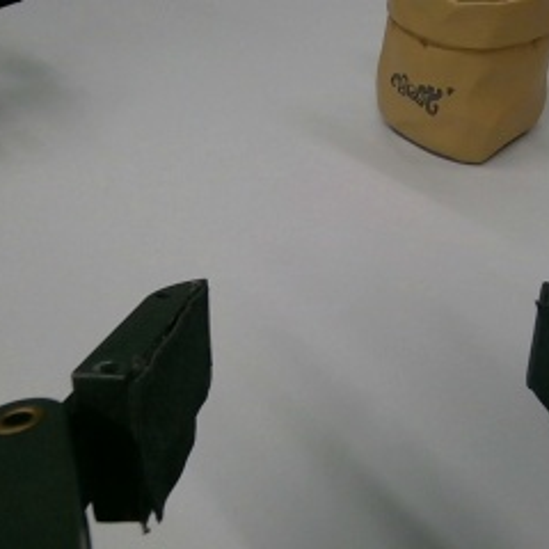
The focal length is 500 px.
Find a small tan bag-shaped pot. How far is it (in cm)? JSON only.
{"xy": [465, 56], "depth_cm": 20.8}
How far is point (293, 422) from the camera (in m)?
0.166
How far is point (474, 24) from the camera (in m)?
0.197
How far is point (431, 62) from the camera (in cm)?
21.9
